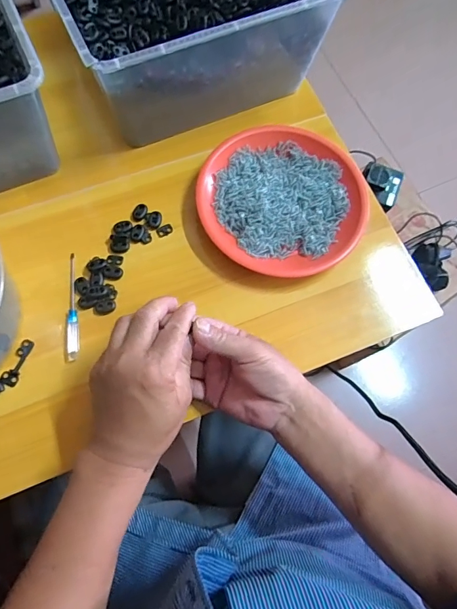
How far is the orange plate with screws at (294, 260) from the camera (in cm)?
47.9
